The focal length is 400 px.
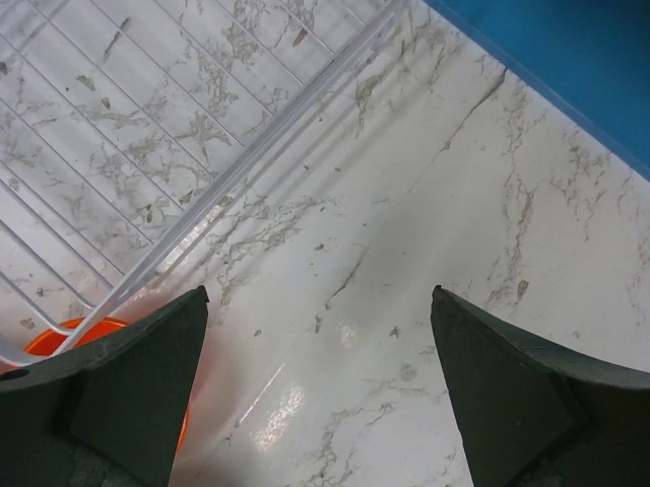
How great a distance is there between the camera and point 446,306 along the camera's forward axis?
133mm

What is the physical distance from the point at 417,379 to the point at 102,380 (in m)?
0.26

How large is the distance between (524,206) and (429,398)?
0.16 metres

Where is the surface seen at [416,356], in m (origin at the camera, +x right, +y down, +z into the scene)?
(0.070, 0.084, 0.295)

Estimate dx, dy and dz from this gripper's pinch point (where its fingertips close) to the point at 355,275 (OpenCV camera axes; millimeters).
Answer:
(26, 2, 145)

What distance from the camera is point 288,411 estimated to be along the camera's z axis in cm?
29.4

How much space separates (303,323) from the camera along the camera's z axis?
294mm

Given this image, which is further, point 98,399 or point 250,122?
point 250,122

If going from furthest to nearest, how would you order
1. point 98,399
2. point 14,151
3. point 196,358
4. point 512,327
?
point 14,151 → point 196,358 → point 512,327 → point 98,399

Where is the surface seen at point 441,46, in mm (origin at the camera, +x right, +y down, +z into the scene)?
(88, -148, 294)

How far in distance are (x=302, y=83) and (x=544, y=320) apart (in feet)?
0.83

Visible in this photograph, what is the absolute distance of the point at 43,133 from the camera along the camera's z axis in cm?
29.0

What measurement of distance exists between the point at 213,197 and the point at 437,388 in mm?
219

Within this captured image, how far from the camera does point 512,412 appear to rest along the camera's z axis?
8.7 centimetres

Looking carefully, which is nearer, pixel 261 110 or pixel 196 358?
pixel 196 358

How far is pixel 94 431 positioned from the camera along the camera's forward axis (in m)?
0.08

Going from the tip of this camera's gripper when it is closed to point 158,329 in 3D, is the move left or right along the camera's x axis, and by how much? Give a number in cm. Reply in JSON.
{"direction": "left", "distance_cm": 4.2}

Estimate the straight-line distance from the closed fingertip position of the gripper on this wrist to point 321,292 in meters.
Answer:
0.15

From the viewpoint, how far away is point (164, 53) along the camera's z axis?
29.1 centimetres

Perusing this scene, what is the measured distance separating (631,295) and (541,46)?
0.20 meters

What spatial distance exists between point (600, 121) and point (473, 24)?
0.12 meters

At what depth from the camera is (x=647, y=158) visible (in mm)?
288

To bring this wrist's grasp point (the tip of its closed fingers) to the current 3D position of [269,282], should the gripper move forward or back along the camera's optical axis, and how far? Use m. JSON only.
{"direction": "forward", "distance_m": 0.145}

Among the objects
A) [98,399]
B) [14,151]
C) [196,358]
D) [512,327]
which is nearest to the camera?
[98,399]

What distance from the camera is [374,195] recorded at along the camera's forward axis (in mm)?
294

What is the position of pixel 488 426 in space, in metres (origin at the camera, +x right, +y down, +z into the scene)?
(0.042, 0.046, 0.100)

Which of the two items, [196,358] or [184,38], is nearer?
[196,358]
